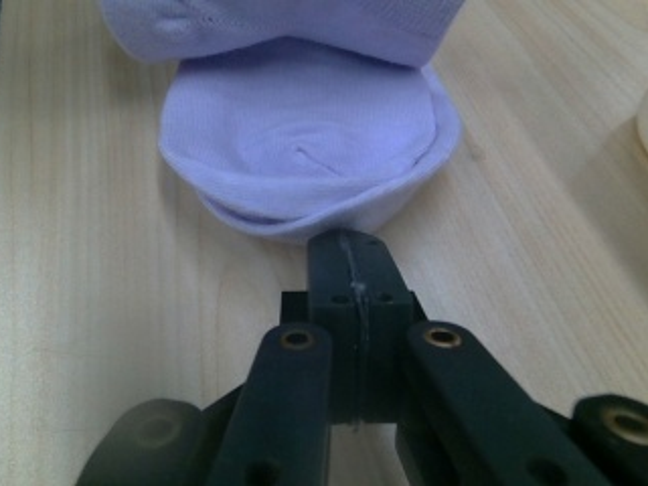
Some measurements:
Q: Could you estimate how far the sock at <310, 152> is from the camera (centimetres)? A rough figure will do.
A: Roughly 11 centimetres
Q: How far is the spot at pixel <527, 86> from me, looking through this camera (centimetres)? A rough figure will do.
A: Roughly 15 centimetres
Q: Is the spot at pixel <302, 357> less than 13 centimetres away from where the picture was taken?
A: Yes
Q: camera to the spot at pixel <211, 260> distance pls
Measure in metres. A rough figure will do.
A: Roughly 0.12 metres
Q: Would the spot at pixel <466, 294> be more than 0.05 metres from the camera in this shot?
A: Yes
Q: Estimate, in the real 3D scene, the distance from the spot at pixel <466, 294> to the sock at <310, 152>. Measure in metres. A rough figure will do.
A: Roughly 0.05 metres
